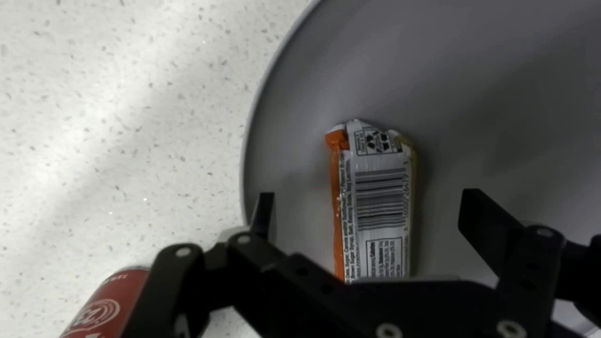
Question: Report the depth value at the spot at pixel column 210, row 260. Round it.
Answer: approximately 4 inches

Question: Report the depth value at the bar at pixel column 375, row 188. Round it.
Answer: approximately 7 inches

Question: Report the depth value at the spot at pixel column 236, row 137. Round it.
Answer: approximately 7 inches

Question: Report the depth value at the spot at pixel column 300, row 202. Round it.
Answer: approximately 8 inches

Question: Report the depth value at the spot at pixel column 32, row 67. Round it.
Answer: approximately 7 inches

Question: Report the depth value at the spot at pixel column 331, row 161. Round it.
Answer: approximately 7 inches

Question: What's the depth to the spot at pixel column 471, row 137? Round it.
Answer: approximately 8 inches

